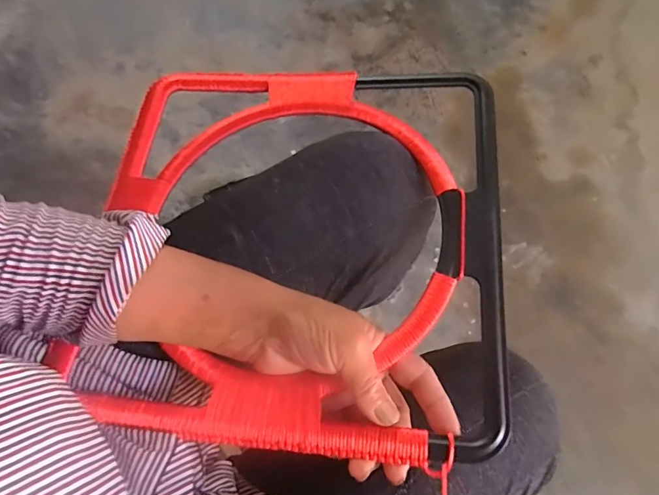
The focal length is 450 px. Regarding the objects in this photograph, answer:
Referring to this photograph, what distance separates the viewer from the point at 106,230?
0.307 meters

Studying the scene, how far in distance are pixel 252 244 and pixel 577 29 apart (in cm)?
95.9

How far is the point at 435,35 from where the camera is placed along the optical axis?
97.8 centimetres

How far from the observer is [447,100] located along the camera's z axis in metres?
0.917

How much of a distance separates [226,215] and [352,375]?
165 mm

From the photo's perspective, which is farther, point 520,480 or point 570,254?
point 570,254

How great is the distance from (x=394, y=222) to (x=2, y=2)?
116.6cm

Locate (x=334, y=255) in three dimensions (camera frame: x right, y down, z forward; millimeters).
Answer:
(4, 7, 361)

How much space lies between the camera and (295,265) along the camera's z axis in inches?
13.97

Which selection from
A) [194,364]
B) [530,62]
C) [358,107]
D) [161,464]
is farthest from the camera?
[530,62]

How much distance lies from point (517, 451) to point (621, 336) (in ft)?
1.686

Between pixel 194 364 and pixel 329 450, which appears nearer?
pixel 329 450

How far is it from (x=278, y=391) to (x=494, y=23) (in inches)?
37.53

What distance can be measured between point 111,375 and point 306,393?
0.505ft

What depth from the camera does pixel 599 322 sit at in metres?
0.762

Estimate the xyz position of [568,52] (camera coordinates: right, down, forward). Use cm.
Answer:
(49.4, -40.4, 94.1)

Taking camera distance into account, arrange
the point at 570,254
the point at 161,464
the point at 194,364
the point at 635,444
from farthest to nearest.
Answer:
the point at 570,254 → the point at 635,444 → the point at 194,364 → the point at 161,464

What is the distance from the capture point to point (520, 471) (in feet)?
1.181

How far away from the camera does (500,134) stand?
86.2 centimetres

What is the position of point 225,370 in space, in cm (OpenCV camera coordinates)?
(-7.6, 8.9, 32.3)

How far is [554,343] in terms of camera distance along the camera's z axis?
2.416 feet

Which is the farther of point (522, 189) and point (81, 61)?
point (81, 61)

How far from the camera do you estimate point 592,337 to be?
2.449 feet
